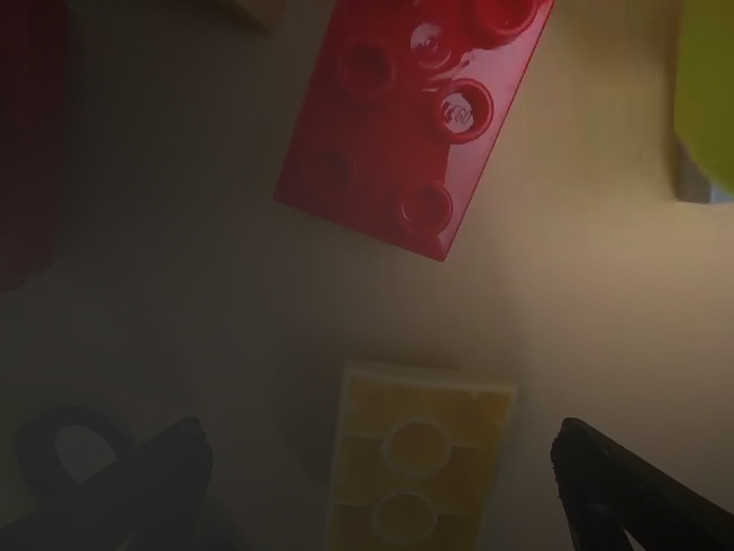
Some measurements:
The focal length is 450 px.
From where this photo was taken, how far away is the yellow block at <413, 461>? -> 8.9 cm
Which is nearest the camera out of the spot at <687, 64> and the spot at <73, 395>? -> the spot at <687, 64>
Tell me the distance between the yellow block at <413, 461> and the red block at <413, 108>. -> 6.6 cm
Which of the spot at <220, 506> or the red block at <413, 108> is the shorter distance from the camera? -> the red block at <413, 108>
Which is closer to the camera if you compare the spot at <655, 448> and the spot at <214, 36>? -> the spot at <214, 36>
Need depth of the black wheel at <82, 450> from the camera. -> 9.3 cm
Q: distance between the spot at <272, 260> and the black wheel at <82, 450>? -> 5.5 cm
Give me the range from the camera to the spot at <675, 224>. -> 9.9 cm
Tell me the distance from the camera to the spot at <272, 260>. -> 9.9 cm
